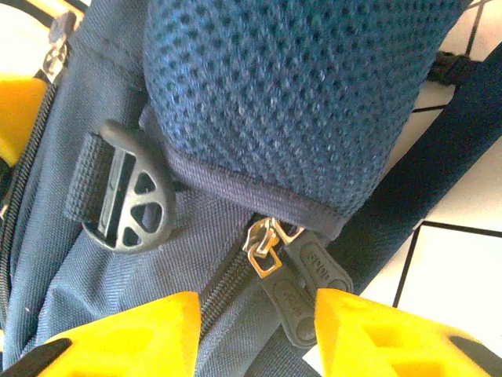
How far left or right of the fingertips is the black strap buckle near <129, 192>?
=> 3.4 centimetres left.
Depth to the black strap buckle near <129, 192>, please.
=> 8.2 centimetres.
